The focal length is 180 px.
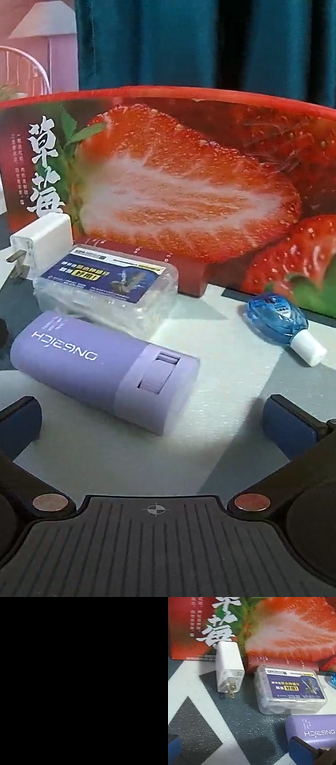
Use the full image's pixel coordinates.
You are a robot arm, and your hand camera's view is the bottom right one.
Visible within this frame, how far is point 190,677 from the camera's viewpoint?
0.20 metres

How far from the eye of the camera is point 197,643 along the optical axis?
7.86 inches

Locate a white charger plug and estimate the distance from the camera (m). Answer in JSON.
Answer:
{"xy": [228, 666], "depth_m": 0.177}

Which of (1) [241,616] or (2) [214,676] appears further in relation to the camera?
(2) [214,676]

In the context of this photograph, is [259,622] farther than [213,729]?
Yes

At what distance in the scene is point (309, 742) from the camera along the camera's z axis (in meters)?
0.16

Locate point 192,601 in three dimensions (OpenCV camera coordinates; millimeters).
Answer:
(-55, -79, 160)

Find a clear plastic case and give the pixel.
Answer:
[289,691]

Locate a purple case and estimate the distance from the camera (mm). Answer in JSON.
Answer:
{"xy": [324, 732], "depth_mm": 169}

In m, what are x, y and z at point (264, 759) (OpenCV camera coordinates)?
(0.012, 0.073, 0.160)

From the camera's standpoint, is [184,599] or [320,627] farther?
[320,627]

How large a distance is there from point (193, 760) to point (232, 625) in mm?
139

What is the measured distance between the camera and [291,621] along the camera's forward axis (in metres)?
0.20

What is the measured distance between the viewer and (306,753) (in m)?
0.11

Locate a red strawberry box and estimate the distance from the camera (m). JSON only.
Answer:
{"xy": [287, 627], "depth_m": 0.202}

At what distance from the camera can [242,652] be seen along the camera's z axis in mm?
221

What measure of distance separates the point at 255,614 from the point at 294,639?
0.06 m

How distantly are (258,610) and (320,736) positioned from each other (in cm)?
14.0

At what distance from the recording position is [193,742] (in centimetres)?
15.3

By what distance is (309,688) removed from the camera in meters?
0.20

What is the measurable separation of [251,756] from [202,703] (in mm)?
73
